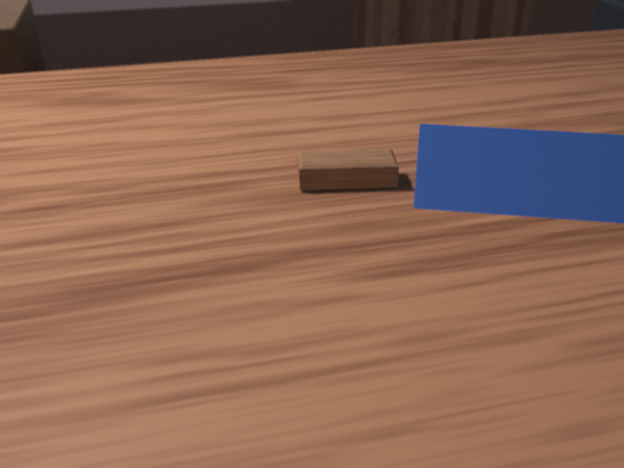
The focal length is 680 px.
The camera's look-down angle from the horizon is 31 deg.
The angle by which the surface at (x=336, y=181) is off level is 90 deg.
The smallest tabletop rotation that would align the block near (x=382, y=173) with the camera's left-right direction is 3 deg.
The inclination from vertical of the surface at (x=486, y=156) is 78 deg.
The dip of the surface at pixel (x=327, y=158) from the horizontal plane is 0 deg.
